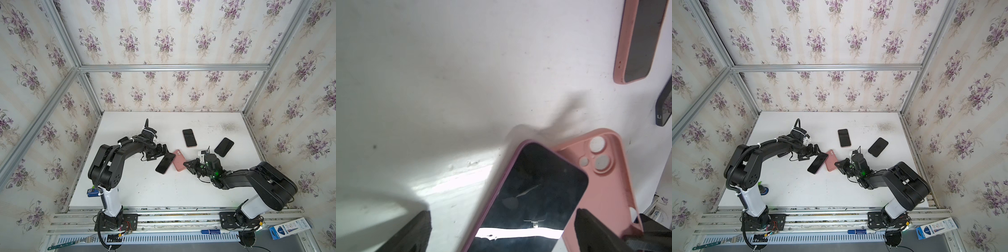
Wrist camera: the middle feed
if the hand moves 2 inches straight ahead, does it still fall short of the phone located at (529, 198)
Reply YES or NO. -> NO.
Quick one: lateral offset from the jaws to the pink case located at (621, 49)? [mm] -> 122 millimetres to the right.
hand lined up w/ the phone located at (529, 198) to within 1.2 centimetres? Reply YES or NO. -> NO.
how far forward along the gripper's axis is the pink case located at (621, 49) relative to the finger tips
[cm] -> 11.4 centimetres.
